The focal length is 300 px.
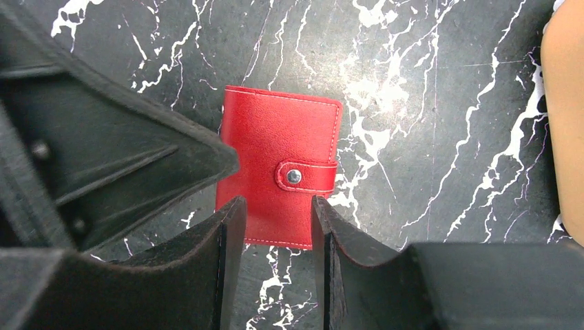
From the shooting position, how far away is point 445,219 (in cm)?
22.3

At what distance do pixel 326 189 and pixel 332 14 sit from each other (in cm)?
11.6

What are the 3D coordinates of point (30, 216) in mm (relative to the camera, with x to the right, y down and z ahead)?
(-79, 15, 88)

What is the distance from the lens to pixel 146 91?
8.18 inches

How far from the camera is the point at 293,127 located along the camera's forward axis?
193mm

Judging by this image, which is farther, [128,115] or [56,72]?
[128,115]

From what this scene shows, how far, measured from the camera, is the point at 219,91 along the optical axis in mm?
207

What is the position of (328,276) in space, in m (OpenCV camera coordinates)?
(0.011, 0.033, 0.090)

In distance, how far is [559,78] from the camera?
0.597 feet

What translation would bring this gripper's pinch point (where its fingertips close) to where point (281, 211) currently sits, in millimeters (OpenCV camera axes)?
(0, 12, 56)

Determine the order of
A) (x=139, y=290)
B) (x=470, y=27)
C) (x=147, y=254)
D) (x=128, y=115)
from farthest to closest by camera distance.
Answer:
(x=470, y=27) → (x=128, y=115) → (x=147, y=254) → (x=139, y=290)

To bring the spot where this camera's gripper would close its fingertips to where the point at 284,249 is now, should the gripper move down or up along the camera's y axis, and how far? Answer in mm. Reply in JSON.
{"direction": "down", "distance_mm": 45}

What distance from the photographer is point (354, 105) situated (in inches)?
8.16

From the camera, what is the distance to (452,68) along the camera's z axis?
0.660 ft

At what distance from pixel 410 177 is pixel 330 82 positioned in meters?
0.089

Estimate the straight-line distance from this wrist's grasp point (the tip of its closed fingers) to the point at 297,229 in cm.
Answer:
6.6

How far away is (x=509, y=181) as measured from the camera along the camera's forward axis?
21.6 cm

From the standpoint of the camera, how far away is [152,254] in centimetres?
7.7

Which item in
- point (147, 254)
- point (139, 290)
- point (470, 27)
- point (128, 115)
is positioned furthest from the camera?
point (470, 27)

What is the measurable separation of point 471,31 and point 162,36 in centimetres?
20.7

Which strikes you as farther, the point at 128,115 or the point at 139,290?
the point at 128,115

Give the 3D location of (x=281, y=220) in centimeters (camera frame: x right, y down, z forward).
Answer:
(-0.8, 3.6, 20.7)

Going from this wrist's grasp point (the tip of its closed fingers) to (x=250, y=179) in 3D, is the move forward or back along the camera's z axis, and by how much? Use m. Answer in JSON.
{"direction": "forward", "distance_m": 0.050}

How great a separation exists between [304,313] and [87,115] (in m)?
0.211

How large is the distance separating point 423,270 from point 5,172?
0.350 feet

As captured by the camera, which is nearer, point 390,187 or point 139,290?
point 139,290

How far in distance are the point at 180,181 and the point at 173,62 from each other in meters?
0.110
